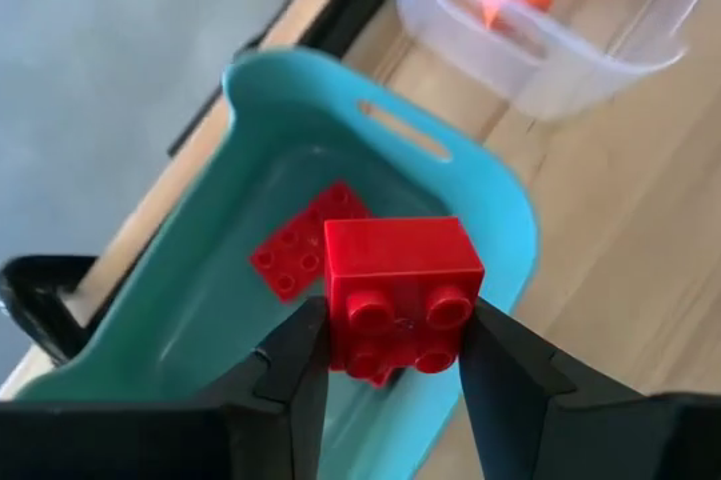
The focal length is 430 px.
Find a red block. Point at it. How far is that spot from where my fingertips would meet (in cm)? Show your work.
Where the fingertips would meet: at (394, 319), depth ≈ 11.0 cm
Red block: at (399, 294), depth ≈ 8.8 cm
Ahead = object depth − fingertip depth = 8.8 − 11.0 = -2.2 cm
Right of the fingertips ≈ -0.1 cm
Down from the fingertips ≈ -0.9 cm
Straight-line distance = √(ahead² + right² + down²) = √((-2.2)² + (-0.1)² + (-0.9)²) = 2.4 cm
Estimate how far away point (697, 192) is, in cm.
23.6
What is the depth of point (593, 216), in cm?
23.8
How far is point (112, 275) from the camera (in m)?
0.25
